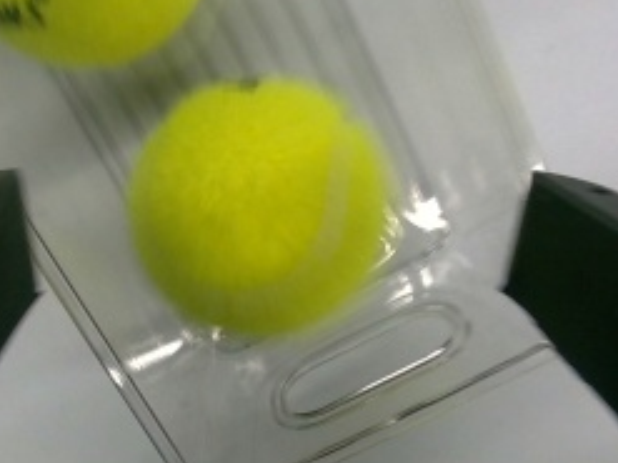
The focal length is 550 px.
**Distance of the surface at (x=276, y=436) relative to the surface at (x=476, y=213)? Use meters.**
0.110 meters

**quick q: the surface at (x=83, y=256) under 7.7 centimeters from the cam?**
no

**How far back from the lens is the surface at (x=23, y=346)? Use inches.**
7.3 inches

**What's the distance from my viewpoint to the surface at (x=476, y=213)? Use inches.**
7.7 inches

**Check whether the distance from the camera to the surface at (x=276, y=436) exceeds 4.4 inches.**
yes

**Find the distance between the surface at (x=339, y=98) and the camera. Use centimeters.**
17.9 centimeters

